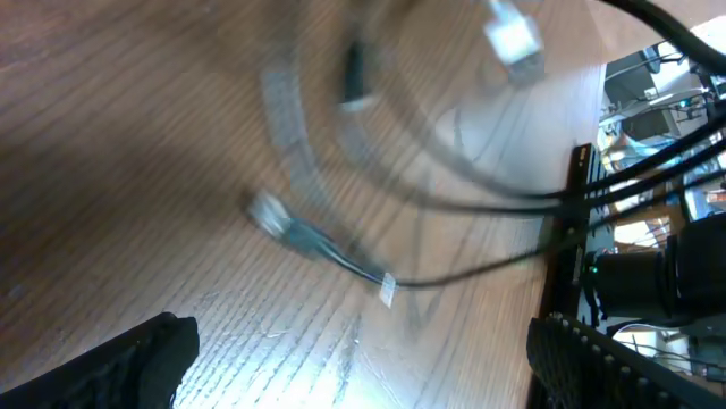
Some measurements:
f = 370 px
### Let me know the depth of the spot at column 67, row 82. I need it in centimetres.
13.7 centimetres

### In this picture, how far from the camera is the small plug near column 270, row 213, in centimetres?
18.3 centimetres

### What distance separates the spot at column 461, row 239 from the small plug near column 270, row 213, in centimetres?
16.0 centimetres

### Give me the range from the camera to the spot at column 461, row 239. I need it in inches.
11.3 inches

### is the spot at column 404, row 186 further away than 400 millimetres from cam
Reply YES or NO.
NO

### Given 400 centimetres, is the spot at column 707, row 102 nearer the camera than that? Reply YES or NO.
YES

